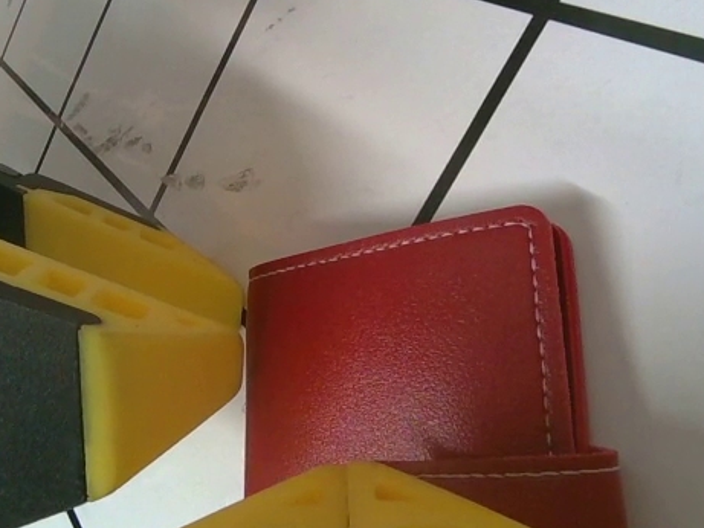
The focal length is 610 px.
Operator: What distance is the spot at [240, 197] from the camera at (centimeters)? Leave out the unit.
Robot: 17.8
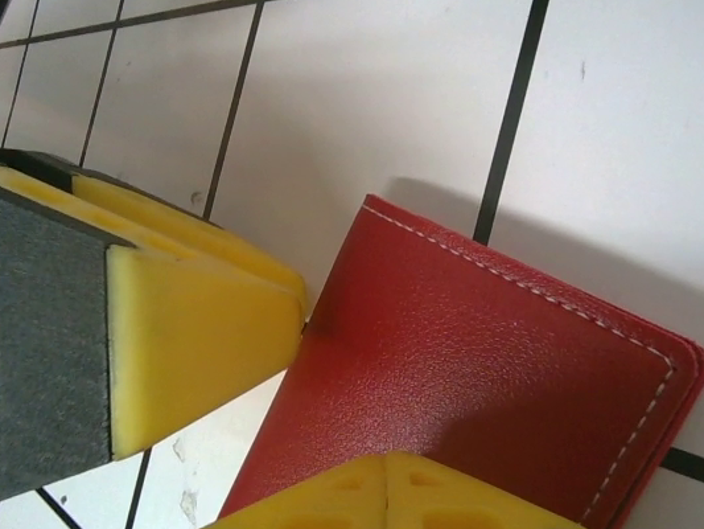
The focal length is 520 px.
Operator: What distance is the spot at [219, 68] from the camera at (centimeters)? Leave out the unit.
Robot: 18.7
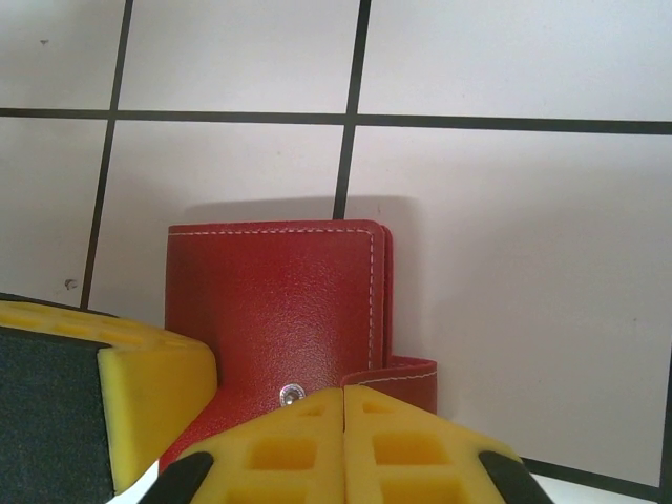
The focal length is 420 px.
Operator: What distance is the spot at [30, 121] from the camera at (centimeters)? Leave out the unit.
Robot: 17.8
